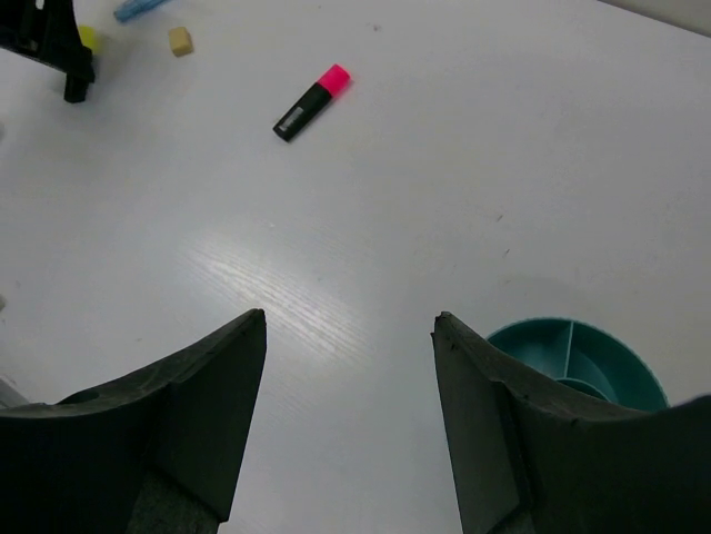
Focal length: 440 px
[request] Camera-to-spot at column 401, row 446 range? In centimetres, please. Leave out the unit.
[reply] 38.4
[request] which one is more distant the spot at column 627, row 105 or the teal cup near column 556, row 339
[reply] spot at column 627, row 105
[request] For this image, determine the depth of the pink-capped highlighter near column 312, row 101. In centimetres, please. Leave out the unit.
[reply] 48.2
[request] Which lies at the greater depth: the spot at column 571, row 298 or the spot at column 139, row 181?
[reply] spot at column 139, row 181
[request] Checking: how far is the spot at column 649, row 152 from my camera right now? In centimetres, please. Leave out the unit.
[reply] 43.7
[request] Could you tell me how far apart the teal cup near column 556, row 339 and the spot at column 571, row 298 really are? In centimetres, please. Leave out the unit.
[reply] 9.1
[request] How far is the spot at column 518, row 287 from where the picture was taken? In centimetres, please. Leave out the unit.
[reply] 41.3
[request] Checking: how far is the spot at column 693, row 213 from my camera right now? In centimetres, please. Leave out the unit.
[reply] 41.4
